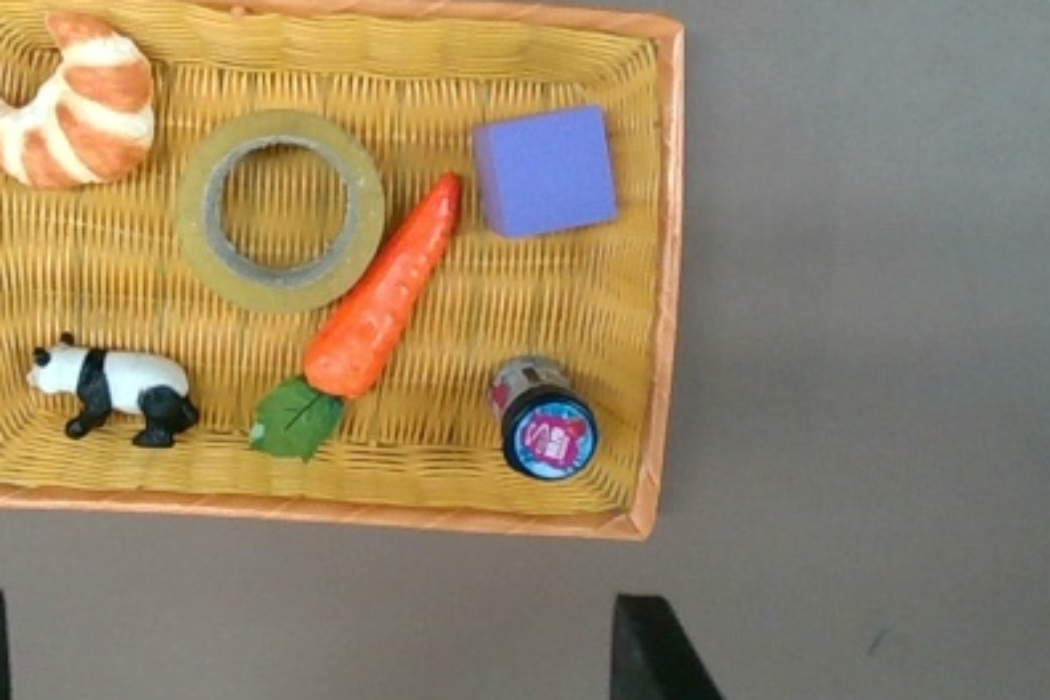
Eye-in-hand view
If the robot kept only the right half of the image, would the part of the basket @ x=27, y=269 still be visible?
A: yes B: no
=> B
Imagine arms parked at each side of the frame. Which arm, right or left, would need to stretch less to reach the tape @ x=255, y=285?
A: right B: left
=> B
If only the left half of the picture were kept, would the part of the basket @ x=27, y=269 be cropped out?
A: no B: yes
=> A
